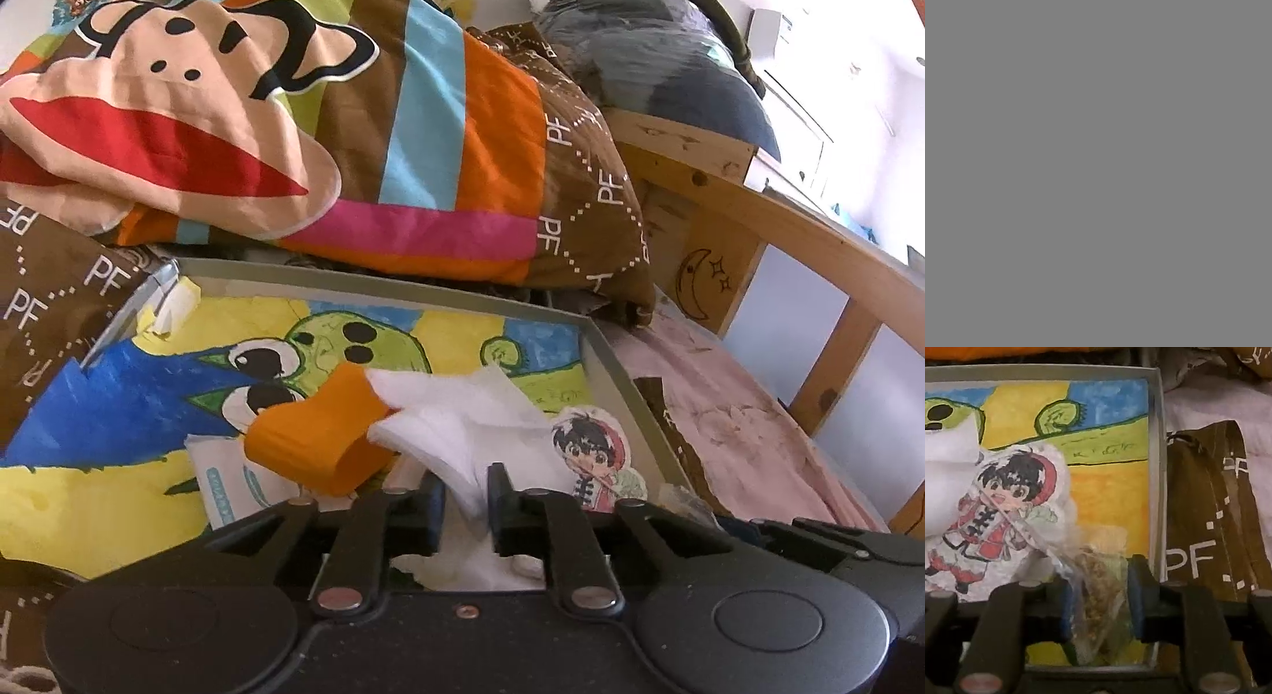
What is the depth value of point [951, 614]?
8.5 centimetres
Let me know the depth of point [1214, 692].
5.4 centimetres
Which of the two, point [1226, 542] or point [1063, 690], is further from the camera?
Point [1226, 542]
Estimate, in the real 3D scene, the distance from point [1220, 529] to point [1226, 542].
1.0 centimetres
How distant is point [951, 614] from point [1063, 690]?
4.0 centimetres
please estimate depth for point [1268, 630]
7.4 centimetres
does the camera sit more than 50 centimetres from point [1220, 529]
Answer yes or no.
No
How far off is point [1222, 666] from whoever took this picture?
6.1 centimetres
